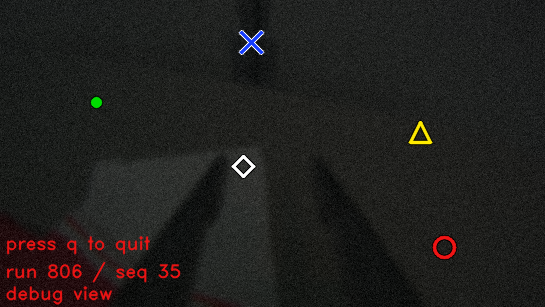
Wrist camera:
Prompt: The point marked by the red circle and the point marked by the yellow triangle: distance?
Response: About 11.5 cm.

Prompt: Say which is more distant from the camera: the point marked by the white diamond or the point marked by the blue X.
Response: The point marked by the blue X.

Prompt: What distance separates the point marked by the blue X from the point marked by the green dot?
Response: About 33.5 cm.

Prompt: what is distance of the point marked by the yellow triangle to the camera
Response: About 22.0 cm.

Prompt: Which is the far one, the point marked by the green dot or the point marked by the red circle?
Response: The point marked by the green dot.

